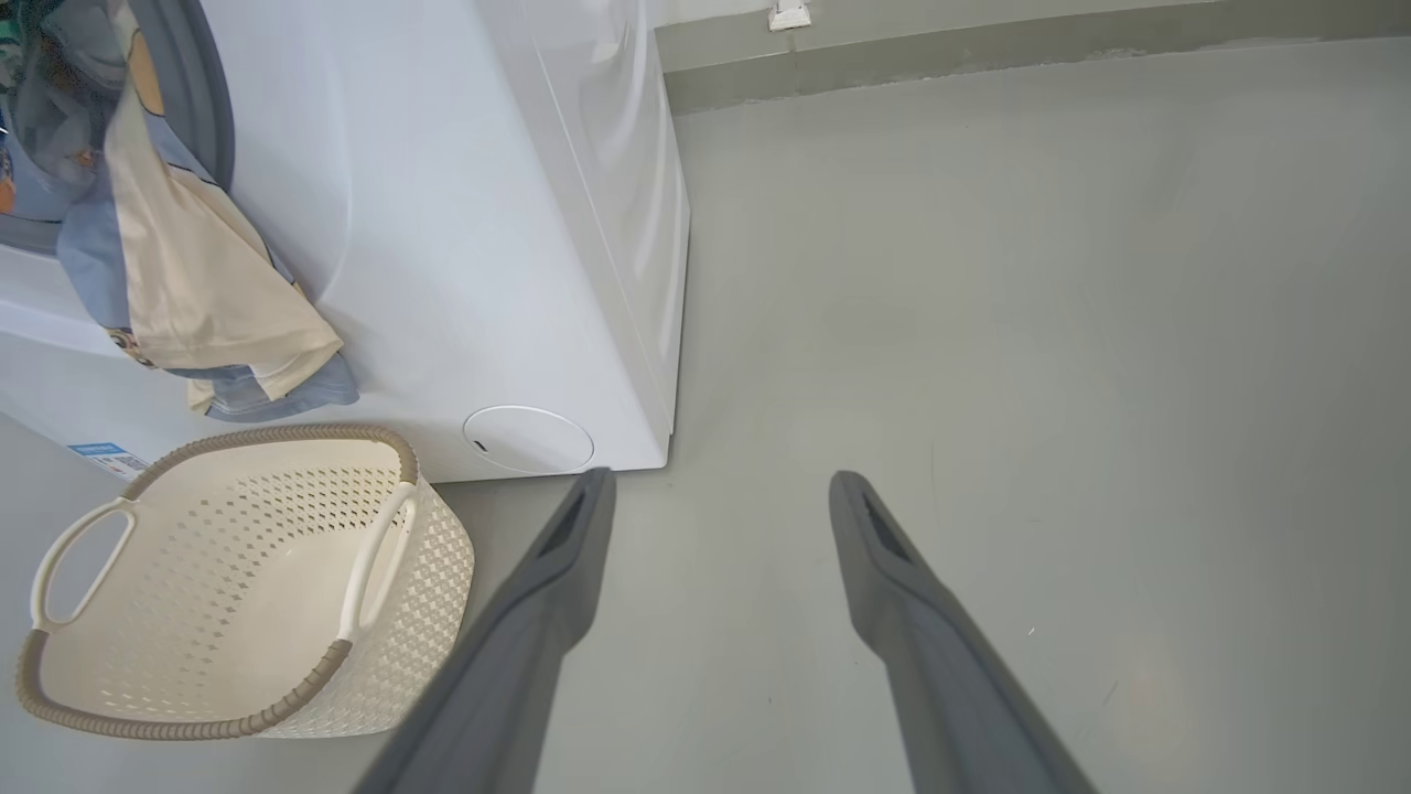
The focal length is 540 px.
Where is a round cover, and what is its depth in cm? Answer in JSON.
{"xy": [528, 438], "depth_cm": 44.1}
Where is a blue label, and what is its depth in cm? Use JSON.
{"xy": [104, 450], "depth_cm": 47.2}
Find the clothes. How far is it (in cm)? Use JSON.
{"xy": [197, 287], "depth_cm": 27.6}
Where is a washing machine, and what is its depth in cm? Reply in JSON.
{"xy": [462, 222], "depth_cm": 28.1}
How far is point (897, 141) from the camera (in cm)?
75.4
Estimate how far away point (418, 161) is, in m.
0.254
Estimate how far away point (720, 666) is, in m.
0.386
